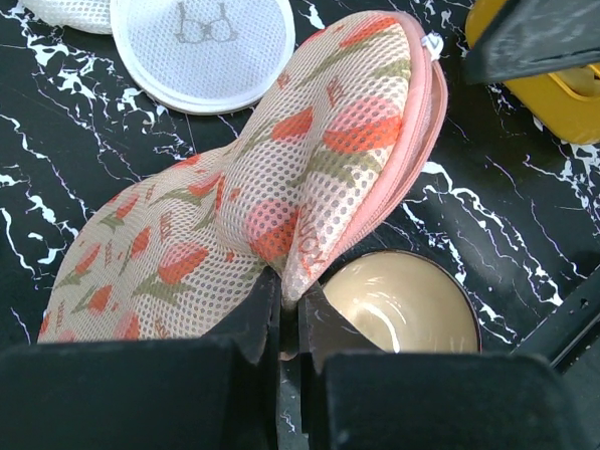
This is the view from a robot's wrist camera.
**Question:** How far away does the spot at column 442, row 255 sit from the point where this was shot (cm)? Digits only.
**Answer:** 35.2

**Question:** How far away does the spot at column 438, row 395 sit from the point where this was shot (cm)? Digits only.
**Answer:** 3.3

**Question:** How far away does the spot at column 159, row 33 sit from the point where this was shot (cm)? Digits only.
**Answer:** 34.5

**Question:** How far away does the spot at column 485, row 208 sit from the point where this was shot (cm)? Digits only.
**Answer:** 36.6

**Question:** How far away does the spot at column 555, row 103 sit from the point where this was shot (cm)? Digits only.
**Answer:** 35.2

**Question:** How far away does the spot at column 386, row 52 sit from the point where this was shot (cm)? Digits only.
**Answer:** 12.6

